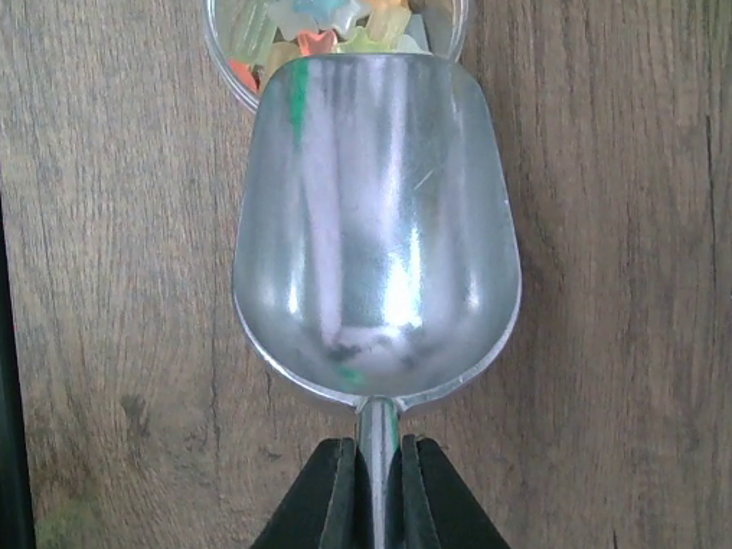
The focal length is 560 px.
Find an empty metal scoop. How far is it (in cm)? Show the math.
Pixel: (378, 232)
Opposite edges: (248, 334), (509, 334)
Size in pixels = 509 − 248 = 261 px
Actual size ≈ 4.9 cm
Distance = focal length × actual size ÷ size in pixels = 560 × 4.9 ÷ 261 = 10.5 cm
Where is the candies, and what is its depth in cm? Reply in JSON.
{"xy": [327, 2], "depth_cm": 21.5}
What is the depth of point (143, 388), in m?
0.231
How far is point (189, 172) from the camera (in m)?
0.228
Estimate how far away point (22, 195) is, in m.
0.223
